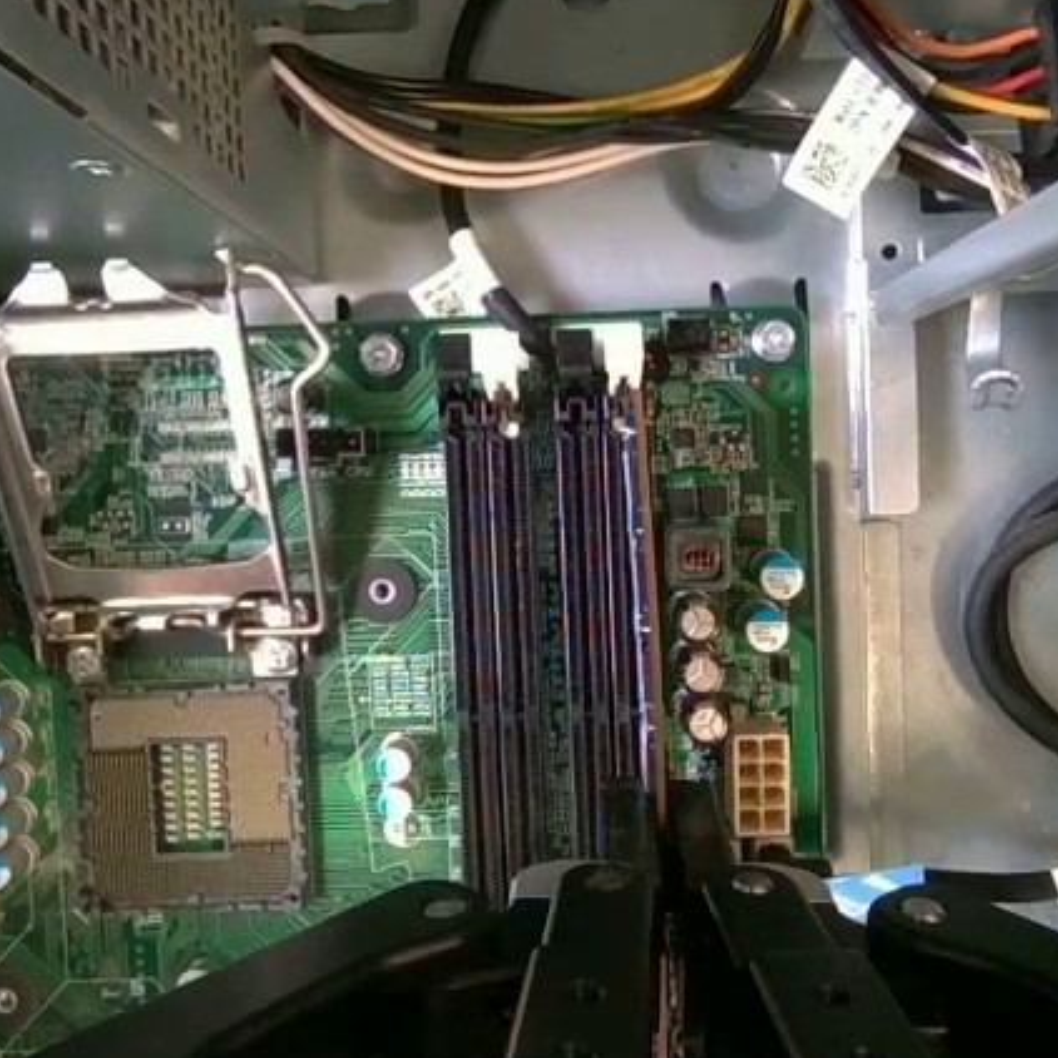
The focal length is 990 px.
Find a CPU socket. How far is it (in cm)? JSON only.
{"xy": [191, 793], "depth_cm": 18.3}
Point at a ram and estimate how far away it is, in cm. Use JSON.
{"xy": [643, 592], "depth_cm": 17.5}
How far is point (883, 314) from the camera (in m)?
0.180
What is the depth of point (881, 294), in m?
0.179
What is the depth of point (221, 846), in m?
0.184
